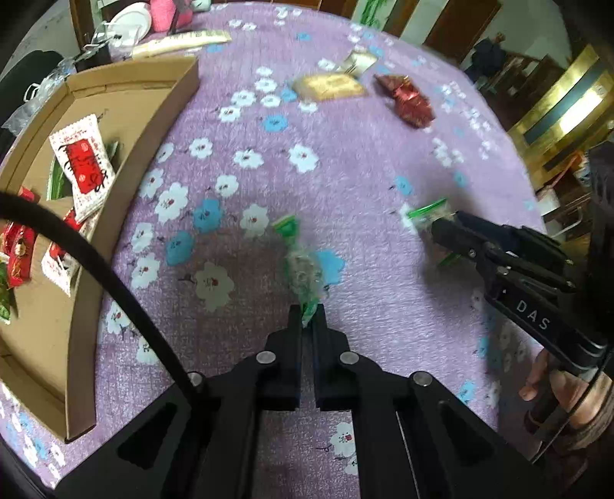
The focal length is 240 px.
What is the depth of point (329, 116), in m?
0.19
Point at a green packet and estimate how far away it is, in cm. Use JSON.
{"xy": [303, 271], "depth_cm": 13.0}
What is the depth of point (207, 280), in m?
0.12
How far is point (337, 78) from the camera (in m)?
0.20
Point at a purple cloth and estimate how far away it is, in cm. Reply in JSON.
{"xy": [199, 255], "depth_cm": 12.7}
